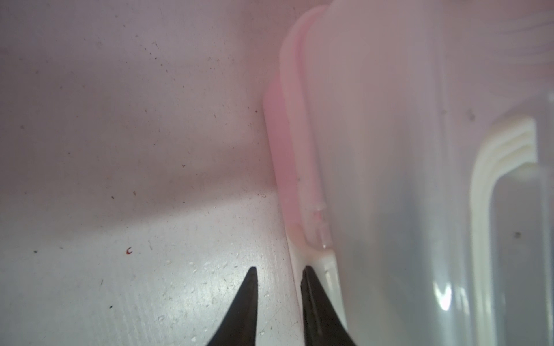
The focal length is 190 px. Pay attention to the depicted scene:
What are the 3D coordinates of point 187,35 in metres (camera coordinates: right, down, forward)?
(-0.069, -0.095, 0.145)

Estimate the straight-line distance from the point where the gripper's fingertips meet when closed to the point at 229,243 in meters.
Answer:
0.077

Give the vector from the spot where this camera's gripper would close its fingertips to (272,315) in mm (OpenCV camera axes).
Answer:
(-5, 72, 81)

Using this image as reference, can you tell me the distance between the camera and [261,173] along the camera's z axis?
0.166 metres

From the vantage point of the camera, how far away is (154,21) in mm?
138

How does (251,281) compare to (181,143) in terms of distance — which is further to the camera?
(181,143)

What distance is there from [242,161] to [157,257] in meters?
0.091

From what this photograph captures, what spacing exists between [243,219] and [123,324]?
0.104 meters

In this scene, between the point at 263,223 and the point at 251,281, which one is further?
the point at 263,223

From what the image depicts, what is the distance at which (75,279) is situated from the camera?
0.126 m

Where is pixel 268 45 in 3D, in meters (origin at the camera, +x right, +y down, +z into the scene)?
(-0.009, -0.100, 0.166)

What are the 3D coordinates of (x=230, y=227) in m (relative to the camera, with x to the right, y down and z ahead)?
(-0.039, 0.044, 0.159)

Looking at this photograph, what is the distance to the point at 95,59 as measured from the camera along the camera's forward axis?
0.127 m

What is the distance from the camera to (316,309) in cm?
6.8

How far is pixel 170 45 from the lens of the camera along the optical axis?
0.466ft

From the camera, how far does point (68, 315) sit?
0.125 metres

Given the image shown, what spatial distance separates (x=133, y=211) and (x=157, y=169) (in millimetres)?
32

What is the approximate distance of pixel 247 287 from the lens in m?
0.078

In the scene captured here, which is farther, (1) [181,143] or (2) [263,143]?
(2) [263,143]

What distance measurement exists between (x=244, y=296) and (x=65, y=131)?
0.148 metres

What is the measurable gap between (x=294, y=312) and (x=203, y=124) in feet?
0.580

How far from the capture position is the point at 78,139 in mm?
125

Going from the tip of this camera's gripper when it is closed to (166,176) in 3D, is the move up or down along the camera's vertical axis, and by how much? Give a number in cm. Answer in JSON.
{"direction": "up", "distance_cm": 4.7}

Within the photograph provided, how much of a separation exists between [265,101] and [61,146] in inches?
5.50
